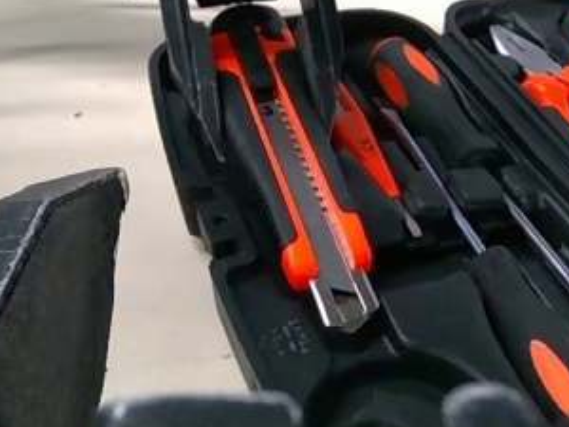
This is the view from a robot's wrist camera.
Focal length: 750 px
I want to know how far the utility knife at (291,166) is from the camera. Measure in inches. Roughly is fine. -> 10
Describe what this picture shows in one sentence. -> An open black toolkit case holding orange and black hand tools rests on a pale surface, with dark gripper parts in view around it.
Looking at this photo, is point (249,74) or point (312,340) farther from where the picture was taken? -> point (249,74)
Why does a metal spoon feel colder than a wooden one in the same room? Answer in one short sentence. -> Metal conducts heat away from your hand faster than wood does.
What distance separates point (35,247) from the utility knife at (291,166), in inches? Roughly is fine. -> 7
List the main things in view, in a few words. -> Utility knife, screwdrivers, pliers, black tool case, gripper parts
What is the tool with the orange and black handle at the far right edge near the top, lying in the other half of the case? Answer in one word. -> Pliers
